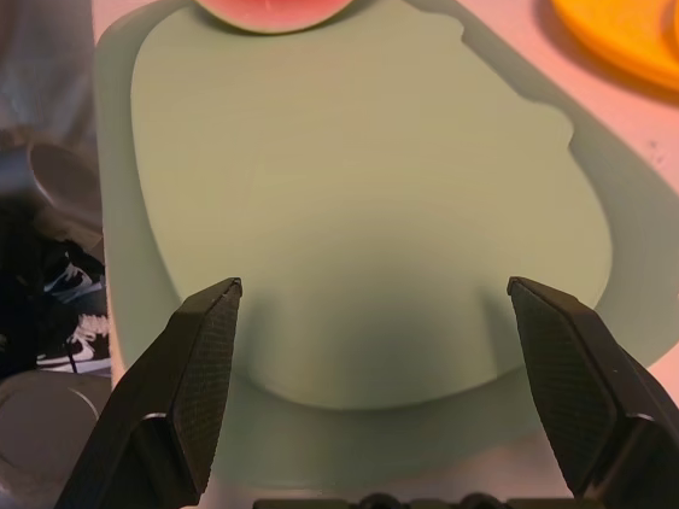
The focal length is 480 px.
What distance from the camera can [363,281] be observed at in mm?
171

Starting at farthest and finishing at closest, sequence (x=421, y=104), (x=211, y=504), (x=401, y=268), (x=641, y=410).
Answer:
(x=421, y=104) > (x=401, y=268) > (x=211, y=504) > (x=641, y=410)

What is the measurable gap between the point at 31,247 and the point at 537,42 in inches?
16.33

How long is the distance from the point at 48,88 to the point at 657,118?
118.0cm

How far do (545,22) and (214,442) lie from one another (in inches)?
11.33

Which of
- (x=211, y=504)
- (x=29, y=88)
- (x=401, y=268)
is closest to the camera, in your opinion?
(x=211, y=504)

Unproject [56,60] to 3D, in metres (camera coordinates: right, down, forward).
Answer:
(-0.605, -0.413, 1.011)

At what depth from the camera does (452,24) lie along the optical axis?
0.902 feet

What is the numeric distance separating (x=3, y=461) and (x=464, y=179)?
30.6 cm

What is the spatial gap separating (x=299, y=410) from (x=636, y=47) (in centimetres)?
22.5

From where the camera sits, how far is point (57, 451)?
295 millimetres

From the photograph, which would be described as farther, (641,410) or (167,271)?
(167,271)

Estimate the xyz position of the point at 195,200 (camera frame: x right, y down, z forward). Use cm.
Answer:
(-6.0, -2.2, 19.9)

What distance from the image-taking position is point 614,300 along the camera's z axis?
0.535ft

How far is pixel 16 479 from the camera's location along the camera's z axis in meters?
0.275

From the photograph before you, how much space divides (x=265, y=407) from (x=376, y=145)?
12.5 cm

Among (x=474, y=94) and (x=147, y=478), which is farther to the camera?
(x=474, y=94)

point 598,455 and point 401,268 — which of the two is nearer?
point 598,455

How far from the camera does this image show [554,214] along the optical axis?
18.7 cm

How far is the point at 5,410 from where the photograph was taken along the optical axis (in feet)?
0.954

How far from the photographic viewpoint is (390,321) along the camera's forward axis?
6.35 inches

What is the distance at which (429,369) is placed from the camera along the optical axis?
5.93 inches

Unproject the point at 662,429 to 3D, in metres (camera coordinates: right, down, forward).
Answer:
(0.050, 0.027, 0.073)
